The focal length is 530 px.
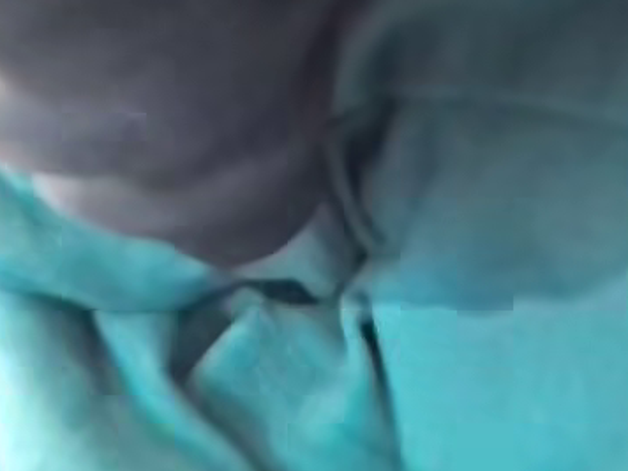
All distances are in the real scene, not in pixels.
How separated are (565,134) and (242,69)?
4.0 cm

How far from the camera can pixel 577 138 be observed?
0.203 ft

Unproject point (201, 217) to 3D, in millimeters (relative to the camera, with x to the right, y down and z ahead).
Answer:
(-13, -2, 67)

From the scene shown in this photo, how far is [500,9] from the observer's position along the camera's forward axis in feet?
0.203

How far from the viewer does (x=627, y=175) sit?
59 mm

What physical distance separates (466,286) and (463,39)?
3.1 centimetres

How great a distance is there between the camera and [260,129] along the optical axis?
0.061 m

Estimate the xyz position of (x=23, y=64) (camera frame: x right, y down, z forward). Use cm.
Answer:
(-2.5, -1.5, 4.9)

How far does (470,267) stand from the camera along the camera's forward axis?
0.209 feet

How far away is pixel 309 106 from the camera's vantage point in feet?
0.207

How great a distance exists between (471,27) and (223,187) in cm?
3.6

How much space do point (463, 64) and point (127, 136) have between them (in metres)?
0.040

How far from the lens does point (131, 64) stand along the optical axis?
5.1 cm

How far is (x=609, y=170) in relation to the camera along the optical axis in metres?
0.060

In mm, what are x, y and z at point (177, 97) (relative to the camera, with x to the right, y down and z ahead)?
(-13, -14, 54)

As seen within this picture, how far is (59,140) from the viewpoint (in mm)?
57

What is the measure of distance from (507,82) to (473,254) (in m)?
0.023
